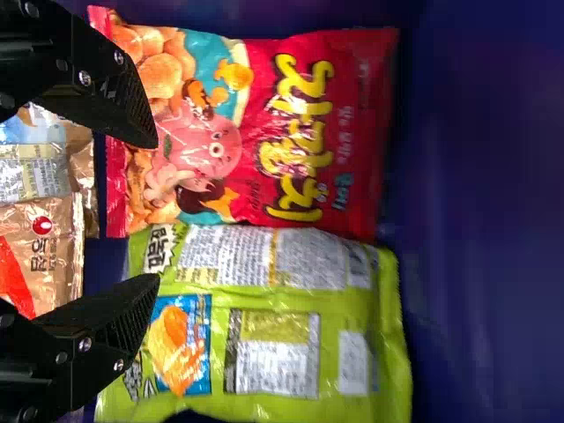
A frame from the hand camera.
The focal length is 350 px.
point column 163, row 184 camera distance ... 27.4 centimeters
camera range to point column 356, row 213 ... 29.2 centimeters
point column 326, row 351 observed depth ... 24.6 centimeters
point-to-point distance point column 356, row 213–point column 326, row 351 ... 11.2 centimeters
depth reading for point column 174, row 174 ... 26.9 centimeters
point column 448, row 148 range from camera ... 22.3 centimeters
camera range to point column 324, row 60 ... 26.2 centimeters
